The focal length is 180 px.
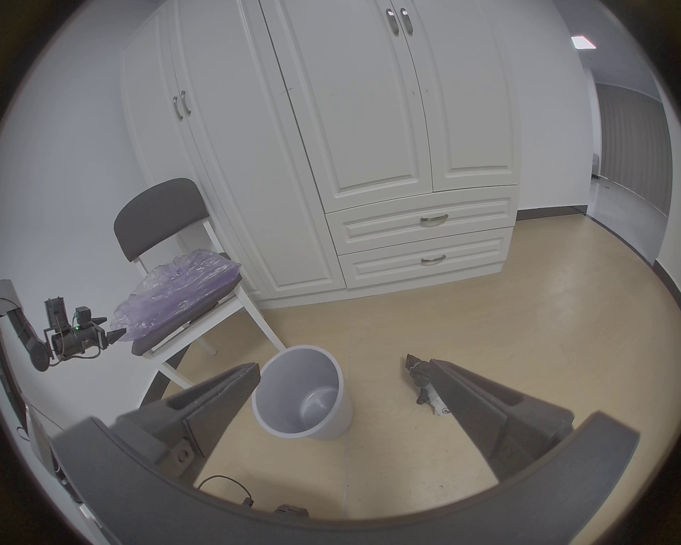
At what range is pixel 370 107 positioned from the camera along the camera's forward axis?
439mm

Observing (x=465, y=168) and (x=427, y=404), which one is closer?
(x=427, y=404)

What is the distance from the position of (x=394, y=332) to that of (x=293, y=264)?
0.511 m

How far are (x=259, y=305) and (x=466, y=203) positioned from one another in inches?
43.85

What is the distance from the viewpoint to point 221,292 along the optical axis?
16.32 inches

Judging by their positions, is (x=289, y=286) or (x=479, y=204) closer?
(x=479, y=204)

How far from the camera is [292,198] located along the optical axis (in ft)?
2.055

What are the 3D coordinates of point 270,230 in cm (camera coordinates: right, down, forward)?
(-28.1, -17.1, 70.4)

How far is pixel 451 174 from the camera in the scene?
53.4cm

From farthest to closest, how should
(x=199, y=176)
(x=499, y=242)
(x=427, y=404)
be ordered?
(x=499, y=242)
(x=199, y=176)
(x=427, y=404)

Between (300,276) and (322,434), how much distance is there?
0.632 m

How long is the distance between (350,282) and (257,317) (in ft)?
1.461

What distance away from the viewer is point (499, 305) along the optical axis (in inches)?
24.67

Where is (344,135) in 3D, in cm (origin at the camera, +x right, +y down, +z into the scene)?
(1.3, -43.1, 49.6)

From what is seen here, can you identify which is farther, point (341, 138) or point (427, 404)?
point (341, 138)

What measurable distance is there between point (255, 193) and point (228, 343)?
2.500 ft

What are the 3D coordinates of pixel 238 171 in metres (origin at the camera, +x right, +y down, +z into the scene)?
(-0.372, -0.369, 0.566)

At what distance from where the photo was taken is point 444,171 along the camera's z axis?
1.746 ft

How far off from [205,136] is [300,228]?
518mm

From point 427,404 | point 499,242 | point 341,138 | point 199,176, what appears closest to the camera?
point 427,404

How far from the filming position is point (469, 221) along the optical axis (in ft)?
2.040

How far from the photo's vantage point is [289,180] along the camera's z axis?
588 millimetres

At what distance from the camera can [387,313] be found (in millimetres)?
778
